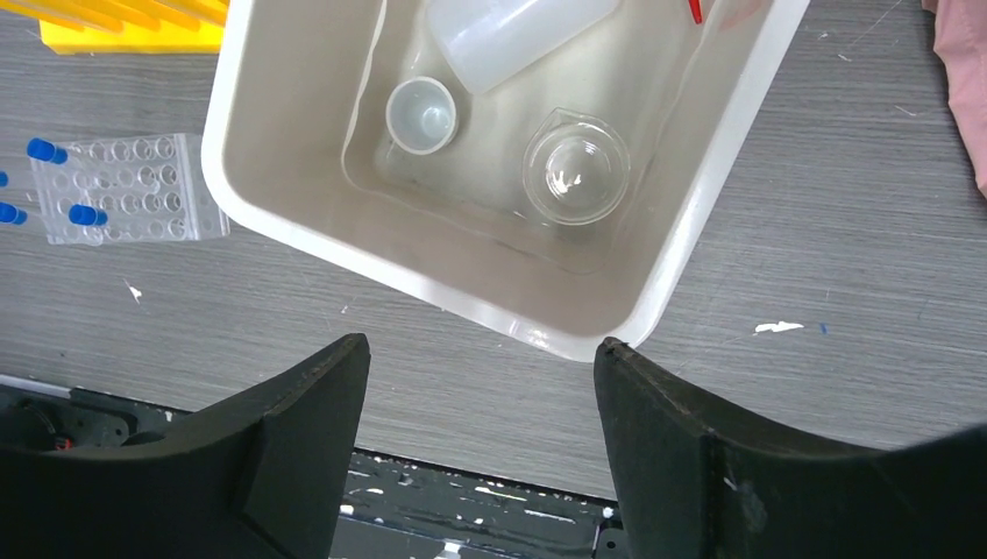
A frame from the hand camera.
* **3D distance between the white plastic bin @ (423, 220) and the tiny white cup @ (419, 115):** 7.4 cm
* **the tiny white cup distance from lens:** 32.3 cm
